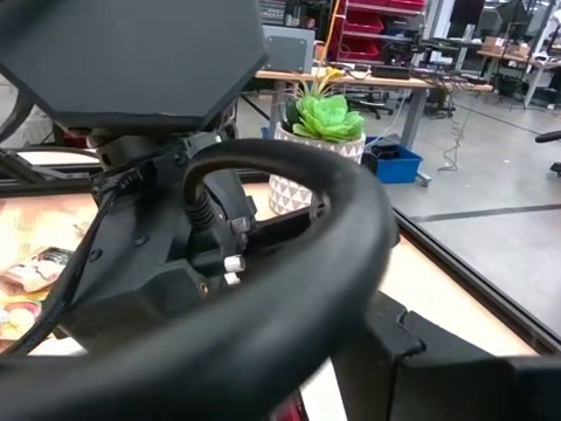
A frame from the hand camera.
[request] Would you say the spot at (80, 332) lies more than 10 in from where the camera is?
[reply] no
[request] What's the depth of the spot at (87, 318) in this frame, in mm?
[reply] Measured from the camera, the spot at (87, 318) is 113 mm away.
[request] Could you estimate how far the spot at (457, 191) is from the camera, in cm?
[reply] In this image, the depth of the spot at (457, 191) is roughly 274.7 cm.
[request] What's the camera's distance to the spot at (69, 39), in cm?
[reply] In camera coordinates, the spot at (69, 39) has a depth of 7.4 cm.
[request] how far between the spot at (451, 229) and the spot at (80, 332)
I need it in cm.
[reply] Taking depth into account, the spot at (451, 229) and the spot at (80, 332) are 238.1 cm apart.
